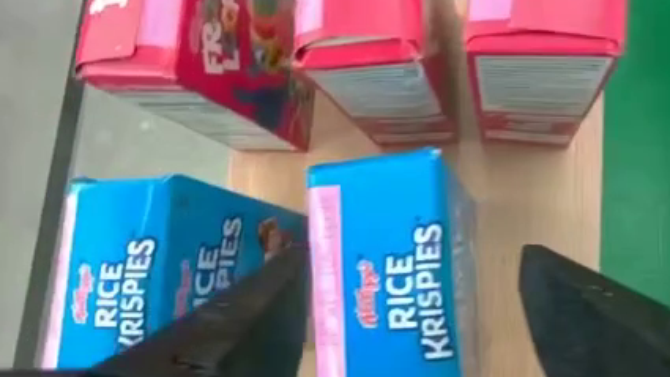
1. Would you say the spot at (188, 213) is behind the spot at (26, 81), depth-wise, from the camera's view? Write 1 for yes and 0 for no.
0
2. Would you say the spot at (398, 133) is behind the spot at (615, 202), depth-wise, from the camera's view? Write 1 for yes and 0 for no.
0
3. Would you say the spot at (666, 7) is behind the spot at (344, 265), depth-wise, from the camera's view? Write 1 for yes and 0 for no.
1
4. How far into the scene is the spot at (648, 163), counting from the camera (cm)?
Around 35.5 centimetres.
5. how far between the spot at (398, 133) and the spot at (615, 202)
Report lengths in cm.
Around 21.7 centimetres.
